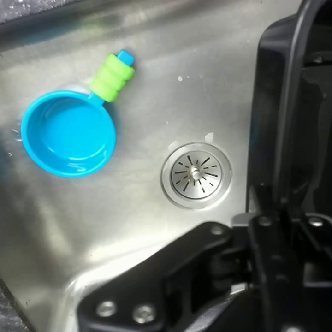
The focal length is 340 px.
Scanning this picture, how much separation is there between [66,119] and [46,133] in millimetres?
34

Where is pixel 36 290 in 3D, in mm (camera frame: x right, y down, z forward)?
(-179, 176, 502)

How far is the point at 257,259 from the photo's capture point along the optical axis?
9.6cm

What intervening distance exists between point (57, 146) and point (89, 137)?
46 mm

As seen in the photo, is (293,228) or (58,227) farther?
(58,227)

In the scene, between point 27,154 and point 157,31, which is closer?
point 157,31

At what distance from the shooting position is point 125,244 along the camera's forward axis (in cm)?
58.7

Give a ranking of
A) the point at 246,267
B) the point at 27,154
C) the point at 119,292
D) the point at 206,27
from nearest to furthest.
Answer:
1. the point at 119,292
2. the point at 246,267
3. the point at 206,27
4. the point at 27,154

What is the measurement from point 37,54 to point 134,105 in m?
0.138

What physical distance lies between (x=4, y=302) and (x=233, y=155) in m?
0.364

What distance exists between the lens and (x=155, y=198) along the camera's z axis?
1.836 ft

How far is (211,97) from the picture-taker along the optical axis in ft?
1.643

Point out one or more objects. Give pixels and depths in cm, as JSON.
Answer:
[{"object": "steel sink", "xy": [139, 193], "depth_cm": 55.6}, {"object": "green handle", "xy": [112, 78], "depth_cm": 43.2}, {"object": "bowl", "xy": [69, 135], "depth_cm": 50.4}]

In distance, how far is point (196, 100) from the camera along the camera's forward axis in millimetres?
502

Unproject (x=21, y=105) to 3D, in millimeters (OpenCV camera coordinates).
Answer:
(-195, -82, 495)

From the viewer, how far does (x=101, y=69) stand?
43.7cm

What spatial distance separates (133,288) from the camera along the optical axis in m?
0.093

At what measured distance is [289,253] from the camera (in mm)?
97
